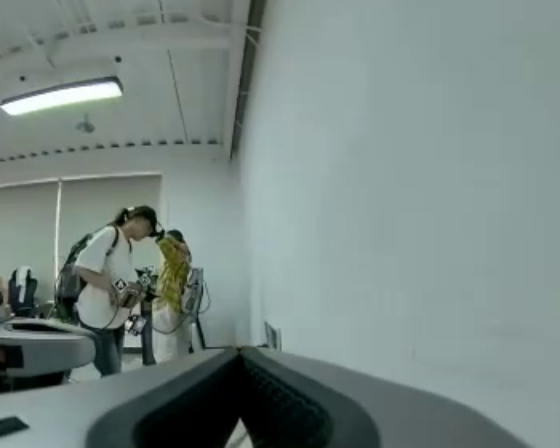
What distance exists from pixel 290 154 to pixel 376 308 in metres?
0.746

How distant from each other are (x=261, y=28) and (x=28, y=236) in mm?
4250

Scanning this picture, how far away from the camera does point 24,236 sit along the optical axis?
2.581 metres

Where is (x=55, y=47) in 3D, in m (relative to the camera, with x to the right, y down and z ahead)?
(-1.643, -1.400, 1.146)

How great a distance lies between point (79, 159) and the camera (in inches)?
111.26

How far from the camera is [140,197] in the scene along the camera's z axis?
317.6cm

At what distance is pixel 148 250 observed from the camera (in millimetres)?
3082

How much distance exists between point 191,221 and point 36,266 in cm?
261.8

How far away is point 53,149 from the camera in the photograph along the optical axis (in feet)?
8.461

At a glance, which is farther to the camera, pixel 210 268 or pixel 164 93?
pixel 210 268

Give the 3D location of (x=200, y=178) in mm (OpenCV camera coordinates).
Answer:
(-1110, -658, 3291)

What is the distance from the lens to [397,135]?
0.430m

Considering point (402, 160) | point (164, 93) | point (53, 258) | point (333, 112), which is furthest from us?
point (53, 258)

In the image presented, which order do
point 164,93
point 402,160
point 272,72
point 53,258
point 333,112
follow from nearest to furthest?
point 402,160 → point 333,112 → point 272,72 → point 164,93 → point 53,258

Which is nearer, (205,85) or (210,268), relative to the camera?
(205,85)

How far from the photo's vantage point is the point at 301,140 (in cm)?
90.5

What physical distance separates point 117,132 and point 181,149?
0.921 meters

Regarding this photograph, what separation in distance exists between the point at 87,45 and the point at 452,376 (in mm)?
2445

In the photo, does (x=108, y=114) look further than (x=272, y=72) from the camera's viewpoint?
Yes

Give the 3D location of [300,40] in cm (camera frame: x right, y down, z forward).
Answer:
(9.6, -71.4, 83.4)

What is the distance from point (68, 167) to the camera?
9.109 ft

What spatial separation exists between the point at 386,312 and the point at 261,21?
1.876m

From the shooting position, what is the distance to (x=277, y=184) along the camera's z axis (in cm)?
126.3
